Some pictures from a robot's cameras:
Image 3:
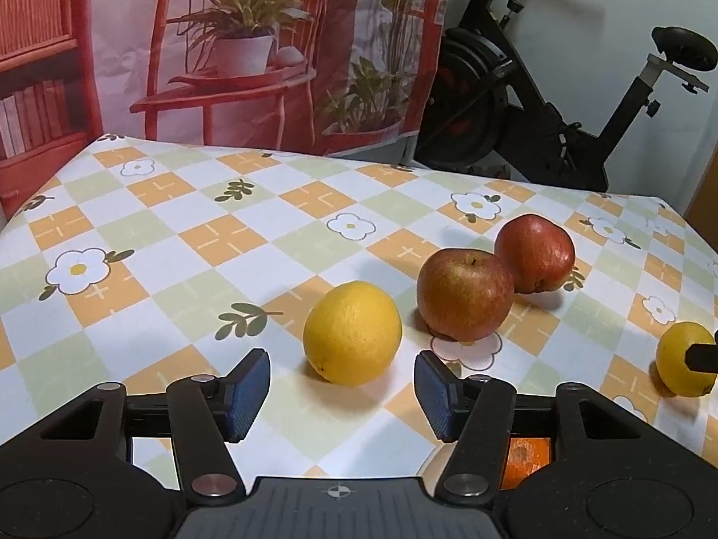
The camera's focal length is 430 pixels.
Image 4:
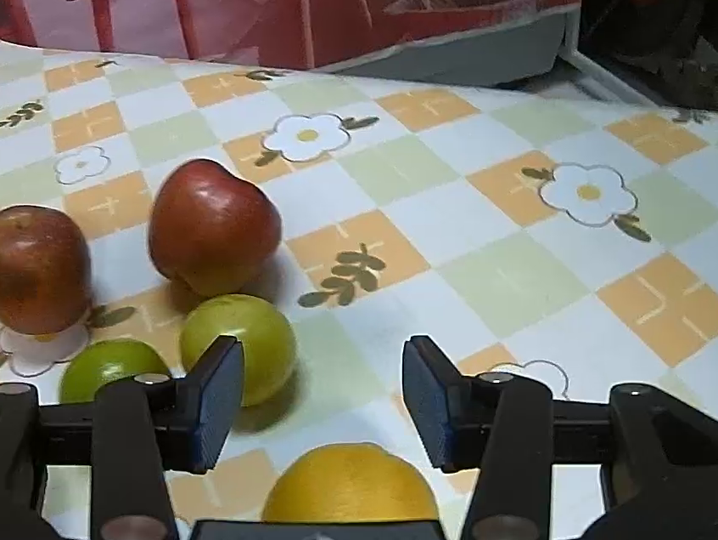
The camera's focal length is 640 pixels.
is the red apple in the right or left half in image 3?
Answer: right
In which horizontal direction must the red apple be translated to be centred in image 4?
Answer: right
